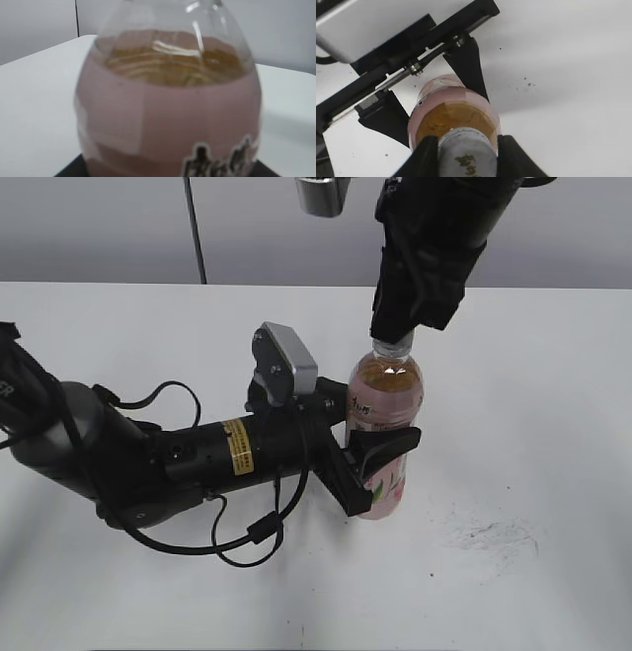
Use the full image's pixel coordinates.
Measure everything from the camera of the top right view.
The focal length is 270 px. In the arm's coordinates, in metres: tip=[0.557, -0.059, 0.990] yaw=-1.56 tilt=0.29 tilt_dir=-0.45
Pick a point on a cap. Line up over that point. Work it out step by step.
Cap: pixel (467, 171)
Where the gripper would land: (469, 156)
Offset right in the image ≈ -0.001 m
Offset up in the image ≈ -0.006 m
Image right, in the arm's axes = (cos(yaw), sin(yaw)) = (cos(-1.56), sin(-1.56)) = (0.011, -1.000)
Image up, in the arm's axes = (-sin(yaw), cos(yaw)) = (1.000, 0.011)
Move = offset right × image right + offset up × image up = -0.001 × (0.011, -1.000) + (-0.006) × (1.000, 0.011) = (-0.006, 0.001) m
Target = tip + move = (0.557, -0.059) + (-0.006, 0.001) = (0.551, -0.058) m
Distance to move = √((-0.006)² + 0.001²) = 0.006 m
Lined up before moving (within 0.02 m)? 0.006 < 0.02, so yes
